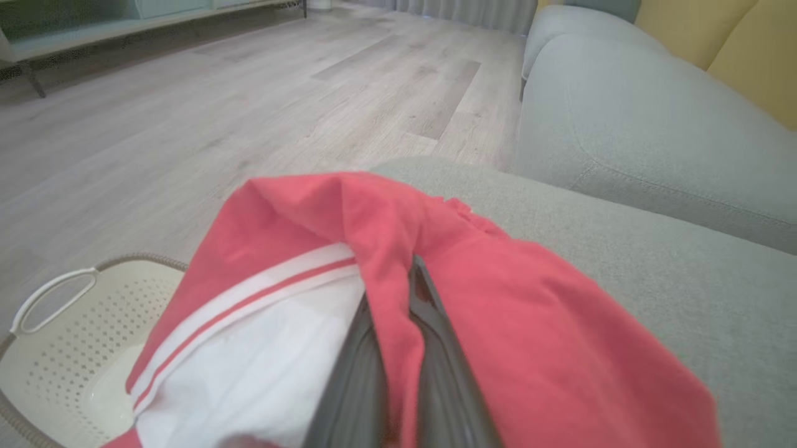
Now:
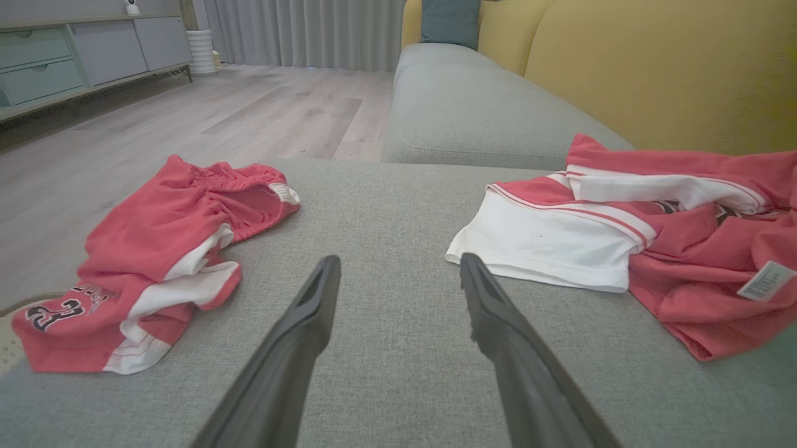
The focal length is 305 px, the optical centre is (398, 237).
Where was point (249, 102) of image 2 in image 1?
[361, 48]
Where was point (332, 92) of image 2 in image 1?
[447, 49]
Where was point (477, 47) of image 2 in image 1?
[634, 19]
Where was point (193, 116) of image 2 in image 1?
[305, 56]
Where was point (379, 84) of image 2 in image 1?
[500, 47]
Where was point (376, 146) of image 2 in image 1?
[494, 125]
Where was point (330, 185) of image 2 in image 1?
[548, 245]
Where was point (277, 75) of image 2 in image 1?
[390, 20]
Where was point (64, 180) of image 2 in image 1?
[178, 106]
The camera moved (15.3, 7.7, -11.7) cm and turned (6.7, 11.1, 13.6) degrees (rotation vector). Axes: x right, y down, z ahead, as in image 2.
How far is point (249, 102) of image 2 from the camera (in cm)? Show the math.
Match in image 1: (361, 48)
Lens distortion: small
With the camera's turn undone = (361, 48) rotated by (-6.7, -11.1, -13.6) degrees = (264, 106)
Parallax in x = 264 − 249 = 15 px
Pixels from centre = 264 − 398 = -134 px
Depth = (focal length × move right − pixels from centre × move ahead) ÷ parallax = (305 × 15.3 − (-134) × (-11.7)) ÷ 15 = (4666.5 − 1567.8) ÷ 15 = 3098.7 ÷ 15 = 206.6 cm
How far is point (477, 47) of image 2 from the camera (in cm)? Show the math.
Match in image 1: (634, 19)
Lens distortion: too large to triangulate
Depth ≈ 235.3 cm
